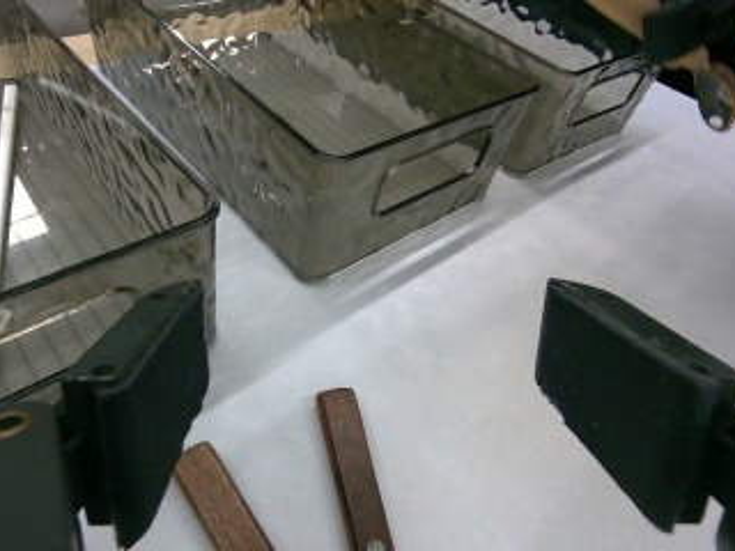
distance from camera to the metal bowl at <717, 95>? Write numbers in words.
Twenty-eight centimetres

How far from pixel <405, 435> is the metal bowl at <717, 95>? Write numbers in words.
Twenty-five centimetres

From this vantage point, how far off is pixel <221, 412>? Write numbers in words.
Nineteen centimetres

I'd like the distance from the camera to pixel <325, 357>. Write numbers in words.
Twenty-two centimetres

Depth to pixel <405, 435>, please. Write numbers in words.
Twenty centimetres

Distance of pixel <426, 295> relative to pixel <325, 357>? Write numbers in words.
Seven centimetres

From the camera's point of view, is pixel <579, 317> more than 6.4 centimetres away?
Yes

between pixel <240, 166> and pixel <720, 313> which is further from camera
Pixel <720, 313>

